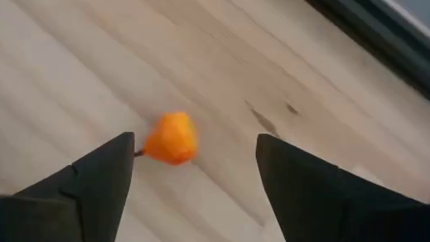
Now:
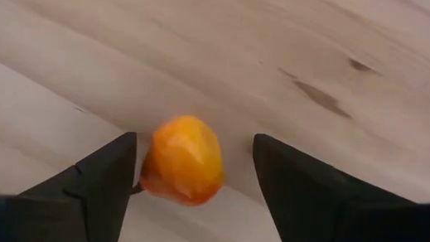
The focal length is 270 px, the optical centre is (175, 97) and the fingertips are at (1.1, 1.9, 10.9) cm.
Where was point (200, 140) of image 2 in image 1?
[186, 127]
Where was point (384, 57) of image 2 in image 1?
[307, 107]
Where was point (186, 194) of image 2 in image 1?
[171, 156]
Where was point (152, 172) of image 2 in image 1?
[154, 141]
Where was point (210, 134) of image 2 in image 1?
[193, 126]
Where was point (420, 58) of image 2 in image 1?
[328, 113]
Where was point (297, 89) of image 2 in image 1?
[252, 114]
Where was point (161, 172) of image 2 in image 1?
[158, 142]
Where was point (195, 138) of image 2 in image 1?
[183, 126]
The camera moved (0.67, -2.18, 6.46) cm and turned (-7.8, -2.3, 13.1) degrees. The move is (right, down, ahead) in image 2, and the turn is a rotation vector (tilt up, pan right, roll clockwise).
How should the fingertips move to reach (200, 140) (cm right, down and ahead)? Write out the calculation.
Match in image 1: (186, 127)
Lens distortion: small
Corrected for the turn = (186, 127) rotated by (7.8, 2.3, -13.1) degrees = (199, 86)
Shift in y = 86 - 140 = -54 px
Pixels from centre = 86 - 97 = -11 px
Depth = (focal length * move down - pixels from centre * move ahead) / shift = (270 * (-2.18) - (-11) * 6.46) / (-54) = (-588.6 - (-71.06)) / (-54) = -517.54 / (-54) = 9.6 cm
Right of the camera = (x - centre x) * depth / focal length = (200 - 175) * 9.6 / 270 = 0.9 cm
Down from the camera = (y - centre y) * depth / focal length = (140 - 97) * 9.6 / 270 = 1.5 cm
Offset = (right, down, depth) - fingertips = (0.9, 1.5, 9.6) - (1.1, 1.9, 10.9) = (-0.2, -0.4, -1.3) cm
Between the fingers? yes
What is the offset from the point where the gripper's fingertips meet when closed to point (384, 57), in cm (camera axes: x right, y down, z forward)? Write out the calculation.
Match in image 1: (307, 107)
Lens distortion: small
Corrected for the turn = (307, 107) rotated by (7.8, 2.3, -13.1) degrees = (317, 38)
Shift in x = 317 - 384 = -67 px
Pixels from centre = 317 - 175 = 142 px
Depth = (focal length * move right - pixels from centre * move ahead) / shift = (270 * 0.67 - 142 * 6.46) / (-67) = (180.9 - 917.32) / (-67) = -736.42 / (-67) = 11.0 cm
Right of the camera ~ 8.7 cm
Down from the camera ~ -1.6 cm
Offset = (right, down, depth) - fingertips = (8.7, -1.6, 11.0) - (1.1, 1.9, 10.9) = (7.6, -3.5, 0.1) cm
Between the fingers? no
